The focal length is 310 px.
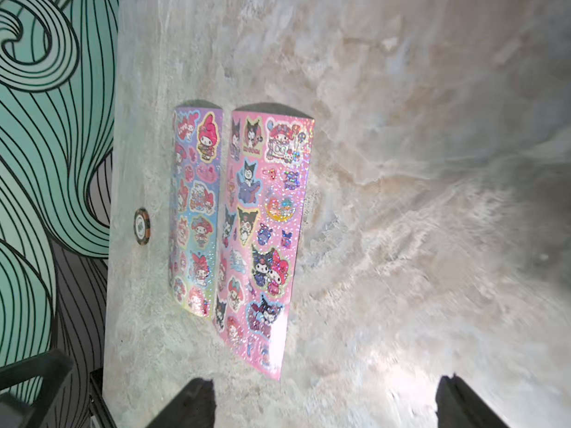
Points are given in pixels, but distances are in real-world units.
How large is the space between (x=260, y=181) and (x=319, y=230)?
5.9 cm

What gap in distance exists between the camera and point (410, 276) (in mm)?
148

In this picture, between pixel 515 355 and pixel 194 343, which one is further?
pixel 194 343

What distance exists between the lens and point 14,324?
1.617ft

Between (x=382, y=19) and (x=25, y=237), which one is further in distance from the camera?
(x=25, y=237)

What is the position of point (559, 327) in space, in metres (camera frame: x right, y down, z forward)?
(0.104, 0.040, 0.108)

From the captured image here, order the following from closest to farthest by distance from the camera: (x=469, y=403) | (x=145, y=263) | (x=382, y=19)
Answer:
1. (x=469, y=403)
2. (x=382, y=19)
3. (x=145, y=263)

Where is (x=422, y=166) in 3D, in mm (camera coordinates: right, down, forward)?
(65, -21, 140)

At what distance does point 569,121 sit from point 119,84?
1.461 ft

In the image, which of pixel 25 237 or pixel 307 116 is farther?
pixel 25 237

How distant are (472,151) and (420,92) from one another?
35mm

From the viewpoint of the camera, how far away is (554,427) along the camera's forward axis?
0.111 meters

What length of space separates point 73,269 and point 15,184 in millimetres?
138

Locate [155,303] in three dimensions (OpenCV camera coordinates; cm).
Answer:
(-14.5, 9.4, 37.3)

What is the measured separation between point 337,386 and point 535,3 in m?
0.197

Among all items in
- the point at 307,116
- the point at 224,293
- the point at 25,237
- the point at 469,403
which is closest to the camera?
the point at 469,403

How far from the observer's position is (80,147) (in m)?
0.476

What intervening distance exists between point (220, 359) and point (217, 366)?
0.035 feet

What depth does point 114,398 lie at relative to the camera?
49.4cm

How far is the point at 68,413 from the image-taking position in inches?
22.67

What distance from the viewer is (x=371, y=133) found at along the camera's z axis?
158 mm

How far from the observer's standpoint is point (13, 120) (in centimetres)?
42.8

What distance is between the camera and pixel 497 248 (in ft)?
0.396
